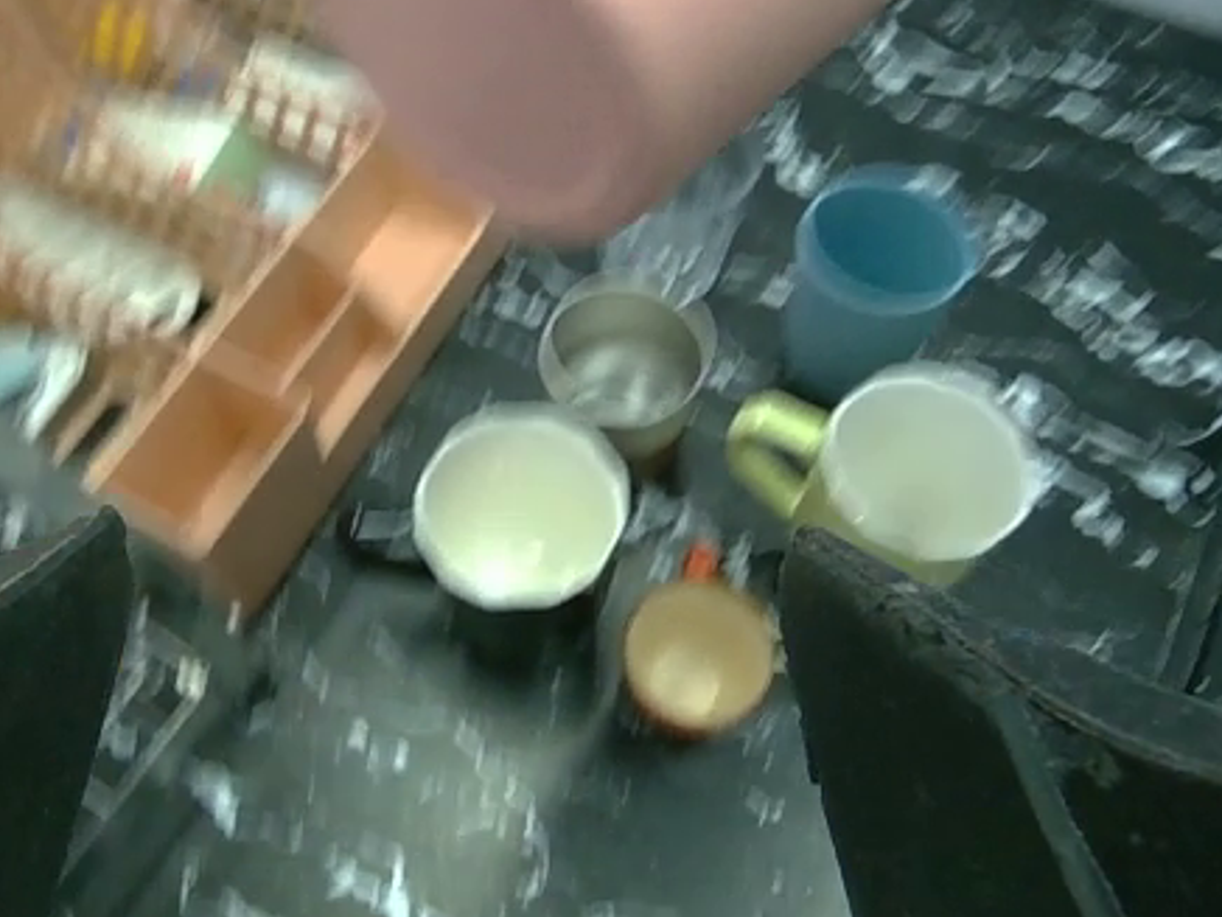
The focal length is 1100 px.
Query: Is the blue cup under 4 cm across? Answer in JSON.
Result: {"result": false}
Query: Identify the direction, left or right, in which the blue cup must move to be horizontally centred in the picture. Answer in JSON.
Result: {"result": "left"}
Query: On the screen, which way vertically is the pale yellow mug from the blue cup? Up or down? Answer in JSON.
Result: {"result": "down"}
